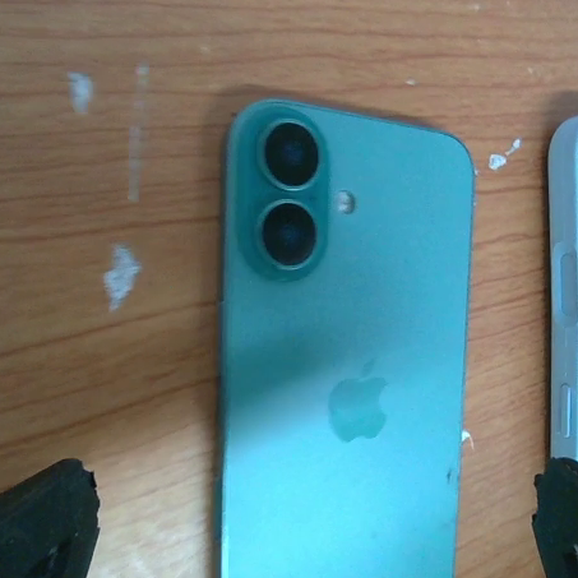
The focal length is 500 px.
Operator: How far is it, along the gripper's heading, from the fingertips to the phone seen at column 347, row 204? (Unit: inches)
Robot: 2.0in
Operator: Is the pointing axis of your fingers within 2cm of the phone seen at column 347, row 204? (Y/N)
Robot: N
